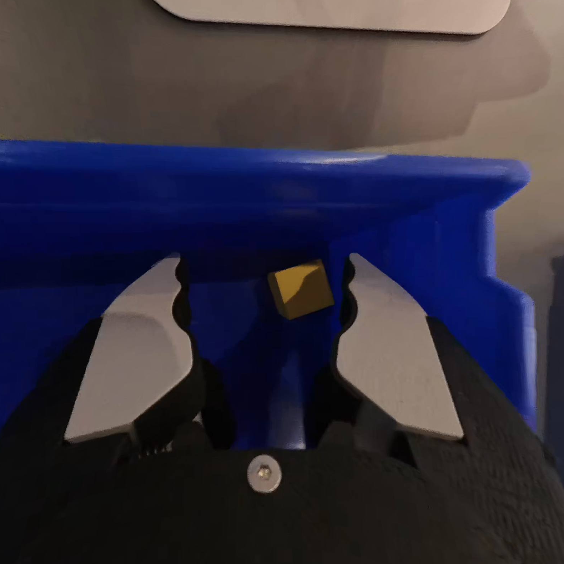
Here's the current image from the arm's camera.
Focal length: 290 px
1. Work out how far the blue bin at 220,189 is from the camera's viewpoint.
7 cm.
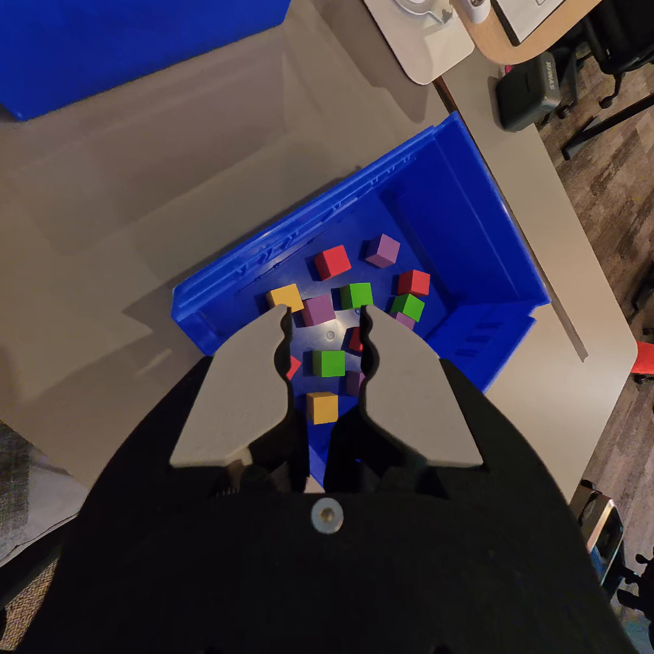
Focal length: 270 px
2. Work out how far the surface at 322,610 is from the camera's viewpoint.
4 cm.
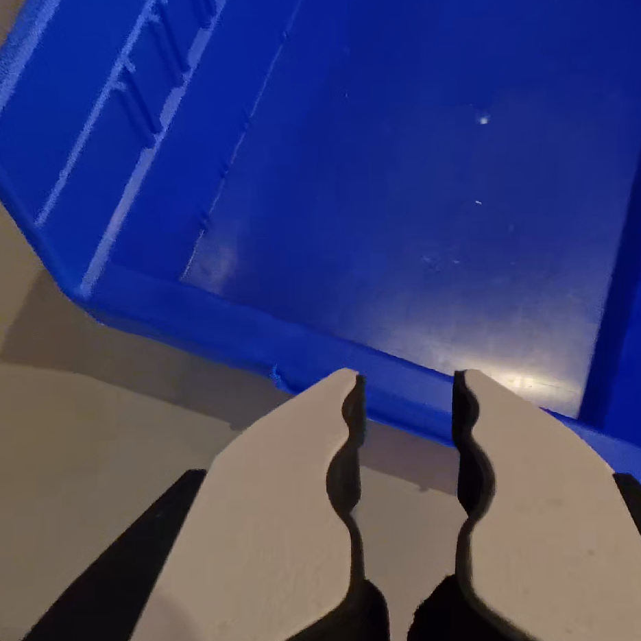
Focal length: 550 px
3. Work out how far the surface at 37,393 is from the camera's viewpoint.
22 cm.
